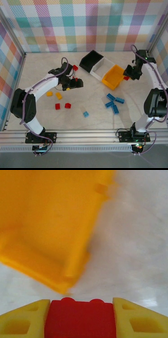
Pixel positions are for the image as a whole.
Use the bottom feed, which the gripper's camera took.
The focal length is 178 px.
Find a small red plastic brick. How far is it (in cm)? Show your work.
Position in the image: (80, 325)
Edges: (45, 323), (115, 323)
Span in pixels = 115 − 45 = 70 px
Actual span ≈ 2.7 cm
Depth = focal length × actual span / span in pixels = 178 × 2.7 / 70 = 6.9 cm
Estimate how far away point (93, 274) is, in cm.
24.5
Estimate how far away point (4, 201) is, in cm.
20.8
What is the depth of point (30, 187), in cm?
24.1
